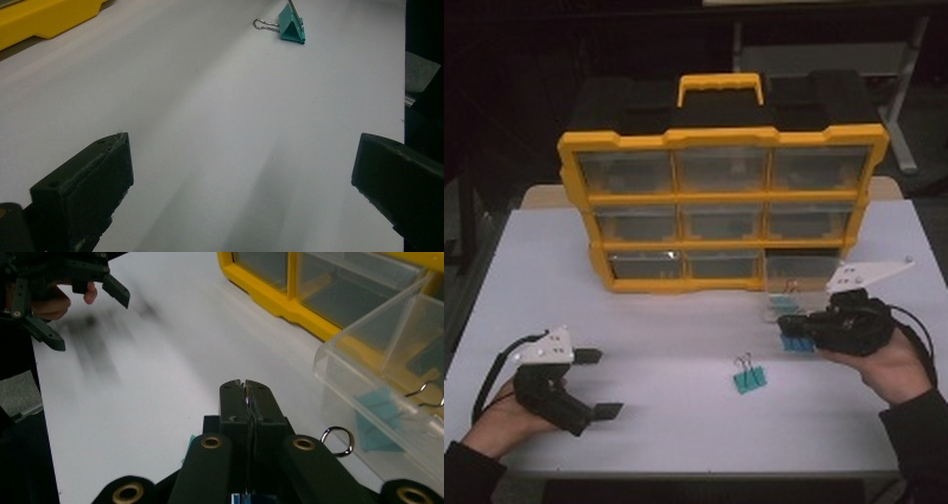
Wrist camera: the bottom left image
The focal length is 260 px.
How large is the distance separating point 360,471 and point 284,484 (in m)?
0.153

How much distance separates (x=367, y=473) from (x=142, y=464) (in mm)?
182

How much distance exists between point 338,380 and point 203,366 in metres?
0.174

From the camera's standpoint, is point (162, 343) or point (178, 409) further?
point (162, 343)

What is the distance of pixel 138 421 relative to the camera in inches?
10.07

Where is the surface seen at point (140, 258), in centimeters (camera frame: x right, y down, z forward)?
(-15.2, -22.3, 47.9)

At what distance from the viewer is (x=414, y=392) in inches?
7.76

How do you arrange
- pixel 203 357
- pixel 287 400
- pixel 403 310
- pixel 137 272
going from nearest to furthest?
pixel 403 310 → pixel 287 400 → pixel 203 357 → pixel 137 272

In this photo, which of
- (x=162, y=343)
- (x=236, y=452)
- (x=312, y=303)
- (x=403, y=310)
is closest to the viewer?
(x=236, y=452)

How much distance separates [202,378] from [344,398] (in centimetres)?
16.6

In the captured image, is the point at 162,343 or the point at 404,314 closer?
the point at 404,314

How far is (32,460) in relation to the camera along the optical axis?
327 mm

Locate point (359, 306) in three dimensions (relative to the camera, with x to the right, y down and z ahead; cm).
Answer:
(11.4, -6.0, 21.7)

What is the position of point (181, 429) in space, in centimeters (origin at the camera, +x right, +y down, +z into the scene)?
(-3.9, 4.9, 24.1)

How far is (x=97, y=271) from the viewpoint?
0.983 feet

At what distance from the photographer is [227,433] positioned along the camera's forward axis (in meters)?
0.078

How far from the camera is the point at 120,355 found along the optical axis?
12.70 inches

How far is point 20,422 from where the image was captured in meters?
0.409

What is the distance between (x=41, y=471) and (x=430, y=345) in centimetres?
40.9

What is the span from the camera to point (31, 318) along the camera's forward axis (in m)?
0.250

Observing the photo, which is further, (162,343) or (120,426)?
(162,343)

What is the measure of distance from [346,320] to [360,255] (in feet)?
0.214

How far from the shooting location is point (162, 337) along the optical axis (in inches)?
12.99
